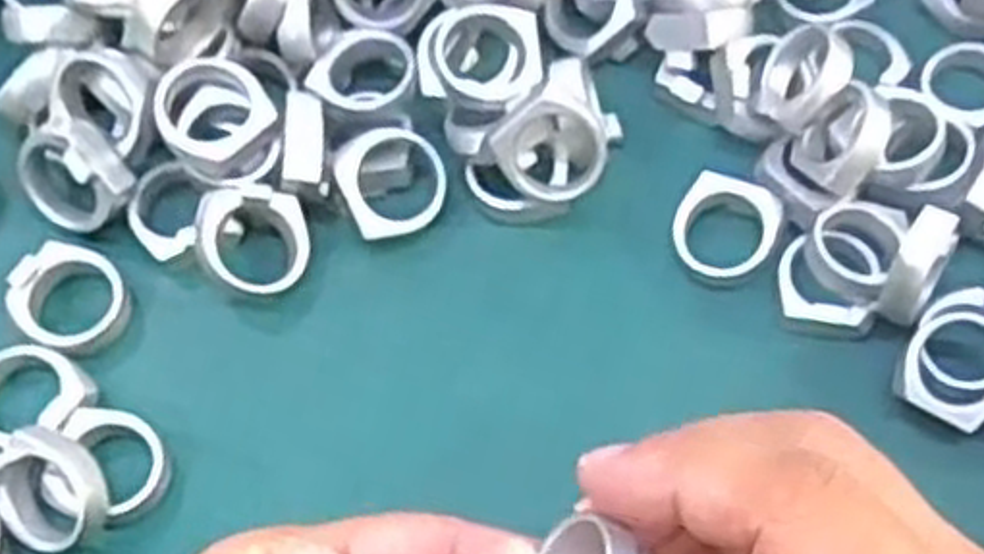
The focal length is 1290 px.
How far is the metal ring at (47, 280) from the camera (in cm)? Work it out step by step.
Endpoints: (4, 297), (130, 297)
Physical span ≈ 3.0 cm
Span in the image = 130 − 4 = 126 px
Distance = focal length × physical span ÷ span in the image = 1290 × 3.0 ÷ 126 = 30.7 cm
